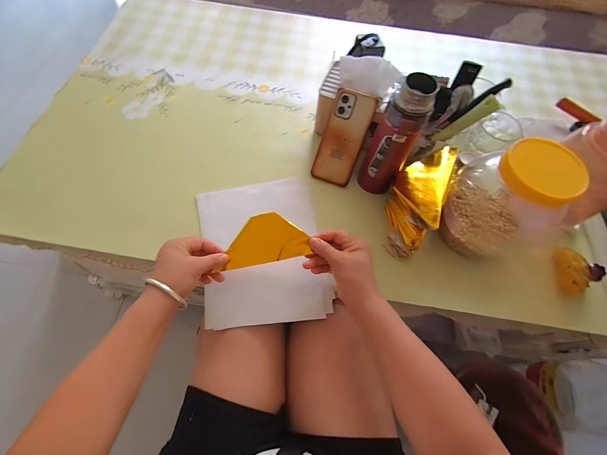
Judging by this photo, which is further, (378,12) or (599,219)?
(378,12)

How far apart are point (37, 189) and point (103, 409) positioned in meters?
0.43

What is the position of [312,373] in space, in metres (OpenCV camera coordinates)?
(0.013, 0.221, 0.451)

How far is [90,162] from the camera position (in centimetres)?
56.6

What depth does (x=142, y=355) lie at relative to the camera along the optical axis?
35.3 centimetres

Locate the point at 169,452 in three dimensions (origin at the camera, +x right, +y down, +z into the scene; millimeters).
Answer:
(-199, 334, 431)

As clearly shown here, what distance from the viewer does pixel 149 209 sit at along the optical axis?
0.59m

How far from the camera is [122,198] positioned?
1.874 ft

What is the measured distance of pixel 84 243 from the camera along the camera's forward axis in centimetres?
51.2

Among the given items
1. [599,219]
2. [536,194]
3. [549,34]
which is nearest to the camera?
[536,194]

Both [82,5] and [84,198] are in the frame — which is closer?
[84,198]

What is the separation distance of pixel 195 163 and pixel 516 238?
61.0 centimetres

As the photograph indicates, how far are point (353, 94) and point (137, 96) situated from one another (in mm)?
475

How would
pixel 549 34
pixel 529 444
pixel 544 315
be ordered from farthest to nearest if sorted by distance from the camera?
pixel 549 34 > pixel 529 444 > pixel 544 315

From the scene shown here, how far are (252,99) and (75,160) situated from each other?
0.38m

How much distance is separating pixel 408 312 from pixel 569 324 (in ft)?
0.82

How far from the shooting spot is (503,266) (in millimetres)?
513

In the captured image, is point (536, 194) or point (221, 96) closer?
point (536, 194)

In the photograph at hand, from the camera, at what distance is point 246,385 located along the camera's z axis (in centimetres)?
44.2

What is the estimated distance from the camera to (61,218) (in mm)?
516

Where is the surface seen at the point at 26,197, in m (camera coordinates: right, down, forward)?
(-0.489, -0.053, 0.507)

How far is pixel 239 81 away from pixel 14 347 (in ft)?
3.77

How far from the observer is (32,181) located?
51.8cm
